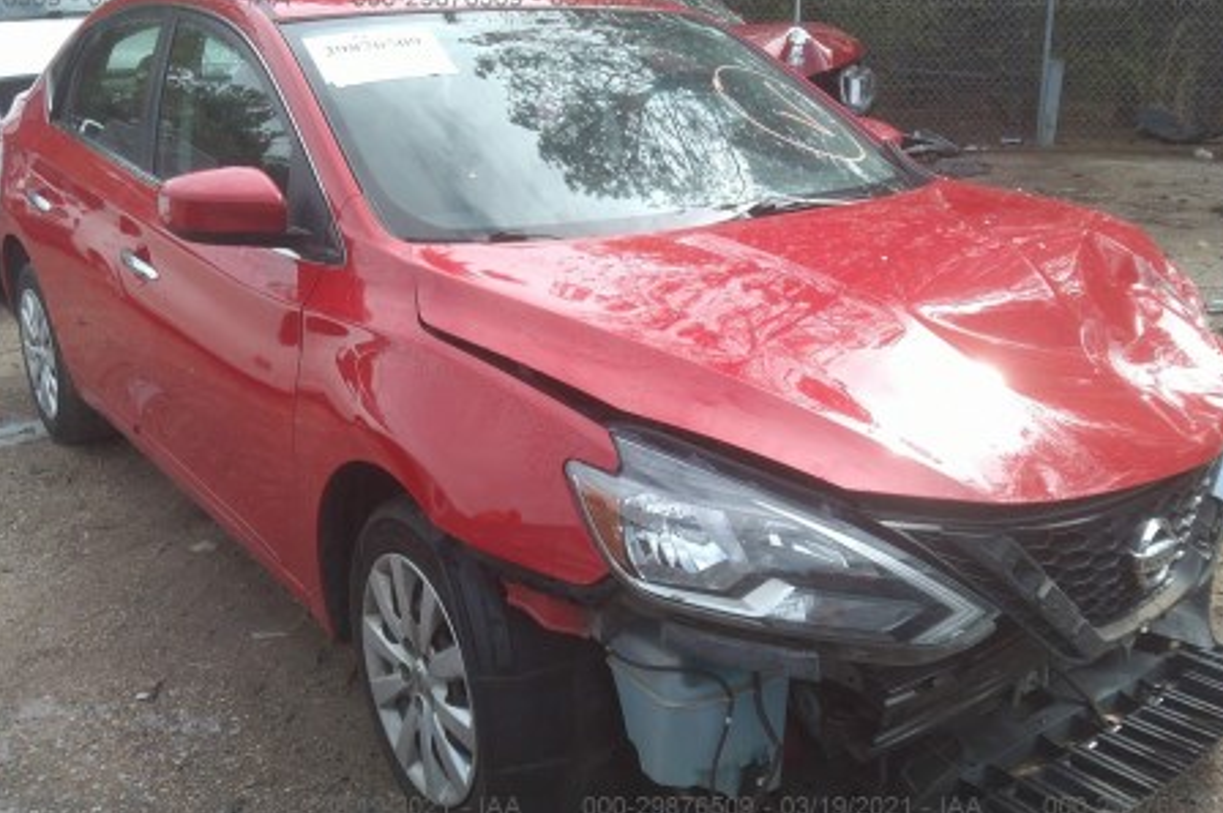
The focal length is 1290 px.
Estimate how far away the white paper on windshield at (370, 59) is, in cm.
316.4
